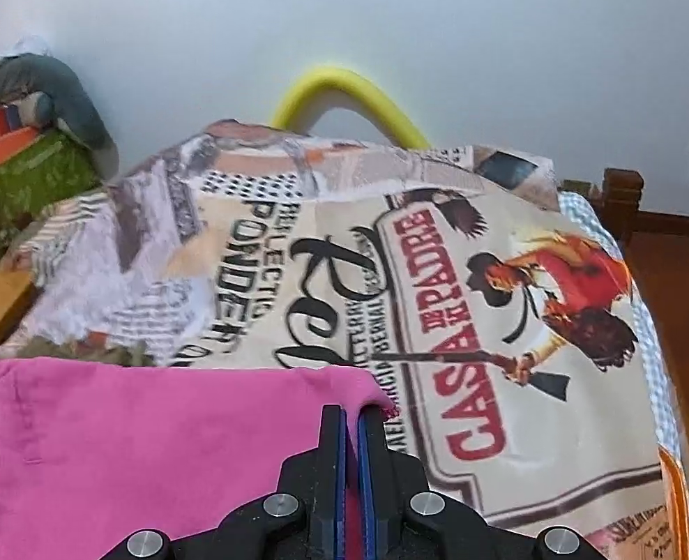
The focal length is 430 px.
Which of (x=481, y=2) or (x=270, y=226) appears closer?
(x=270, y=226)

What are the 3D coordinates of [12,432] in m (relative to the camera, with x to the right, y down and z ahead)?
(-0.189, 0.081, 0.180)

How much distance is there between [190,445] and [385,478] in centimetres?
9.7

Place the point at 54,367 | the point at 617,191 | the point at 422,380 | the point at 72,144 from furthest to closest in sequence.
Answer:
the point at 72,144 → the point at 617,191 → the point at 422,380 → the point at 54,367

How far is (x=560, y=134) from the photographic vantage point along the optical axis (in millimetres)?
1160

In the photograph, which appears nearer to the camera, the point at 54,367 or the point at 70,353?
the point at 54,367

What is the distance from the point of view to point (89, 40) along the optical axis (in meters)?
1.20

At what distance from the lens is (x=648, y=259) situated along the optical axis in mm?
1179

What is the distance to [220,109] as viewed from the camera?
1.33 meters

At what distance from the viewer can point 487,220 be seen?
38.1 centimetres

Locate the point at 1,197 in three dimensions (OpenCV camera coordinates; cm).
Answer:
(-118.3, -31.8, 112.4)

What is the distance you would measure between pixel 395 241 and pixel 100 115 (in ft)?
5.03

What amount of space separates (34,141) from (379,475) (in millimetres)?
1696

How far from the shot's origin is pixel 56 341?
456mm

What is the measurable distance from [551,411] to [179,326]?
37.5 centimetres

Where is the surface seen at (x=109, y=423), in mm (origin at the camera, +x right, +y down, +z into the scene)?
(-108, 64, 168)

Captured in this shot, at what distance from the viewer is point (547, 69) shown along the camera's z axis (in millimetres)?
1044

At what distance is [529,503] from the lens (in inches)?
8.11

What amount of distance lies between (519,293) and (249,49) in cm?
120.7

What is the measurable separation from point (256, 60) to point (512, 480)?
52.12 inches

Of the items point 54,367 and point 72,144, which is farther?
point 72,144

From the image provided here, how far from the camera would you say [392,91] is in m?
1.20

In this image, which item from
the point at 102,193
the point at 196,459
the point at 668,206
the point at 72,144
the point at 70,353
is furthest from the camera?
the point at 72,144
